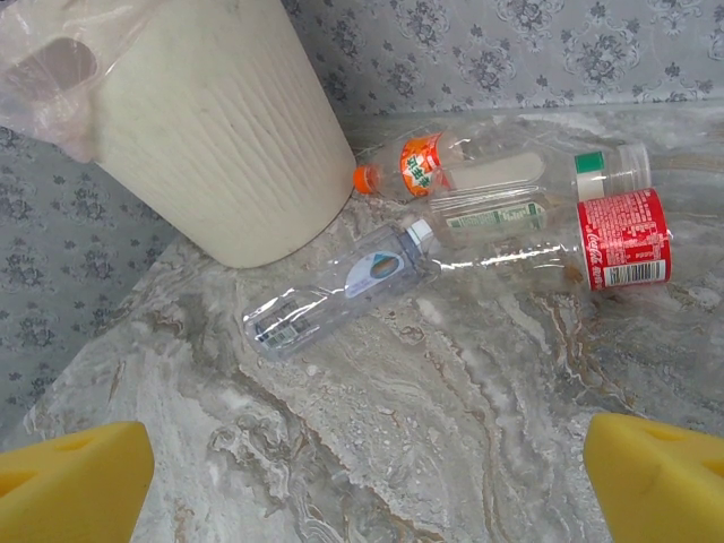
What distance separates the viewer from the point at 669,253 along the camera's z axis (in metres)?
0.261

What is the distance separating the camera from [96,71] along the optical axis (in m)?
0.308

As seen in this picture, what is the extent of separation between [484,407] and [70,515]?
27.0 centimetres

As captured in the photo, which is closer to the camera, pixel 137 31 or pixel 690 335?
pixel 690 335

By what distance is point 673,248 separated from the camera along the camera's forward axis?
309 millimetres

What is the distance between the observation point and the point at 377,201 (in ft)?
1.596

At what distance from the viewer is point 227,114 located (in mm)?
360

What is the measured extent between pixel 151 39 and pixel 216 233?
19.3 centimetres

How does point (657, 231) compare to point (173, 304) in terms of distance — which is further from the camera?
point (173, 304)

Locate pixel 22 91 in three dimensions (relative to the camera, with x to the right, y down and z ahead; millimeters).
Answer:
(-246, -130, 315)

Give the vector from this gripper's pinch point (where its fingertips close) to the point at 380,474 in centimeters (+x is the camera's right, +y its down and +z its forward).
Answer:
(1.1, 10.4, 21.0)

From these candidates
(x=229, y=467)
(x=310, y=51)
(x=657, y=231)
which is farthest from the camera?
(x=310, y=51)

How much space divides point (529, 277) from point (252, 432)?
26.1 cm

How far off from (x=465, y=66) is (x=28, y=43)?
403mm

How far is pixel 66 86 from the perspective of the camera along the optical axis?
0.313m

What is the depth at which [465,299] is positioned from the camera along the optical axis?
361 millimetres

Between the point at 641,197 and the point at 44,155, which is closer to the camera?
the point at 641,197

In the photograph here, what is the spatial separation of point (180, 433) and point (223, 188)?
23.0cm

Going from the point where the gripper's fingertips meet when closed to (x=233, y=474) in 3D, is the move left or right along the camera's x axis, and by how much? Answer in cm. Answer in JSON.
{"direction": "left", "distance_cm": 10.6}

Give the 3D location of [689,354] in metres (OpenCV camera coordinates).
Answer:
(0.198, 0.050, 0.266)

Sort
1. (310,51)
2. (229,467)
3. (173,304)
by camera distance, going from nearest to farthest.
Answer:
(229,467)
(173,304)
(310,51)

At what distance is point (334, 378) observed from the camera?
369 mm

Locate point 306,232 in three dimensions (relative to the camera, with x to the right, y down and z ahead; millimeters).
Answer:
(-61, -42, 470)

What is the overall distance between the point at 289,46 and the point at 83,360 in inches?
17.77

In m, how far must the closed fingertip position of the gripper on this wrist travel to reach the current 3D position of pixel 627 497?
0.049

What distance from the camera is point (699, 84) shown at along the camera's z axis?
0.390 meters

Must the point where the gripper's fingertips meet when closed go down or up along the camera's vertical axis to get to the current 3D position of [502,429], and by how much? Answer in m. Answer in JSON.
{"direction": "down", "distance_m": 0.067}
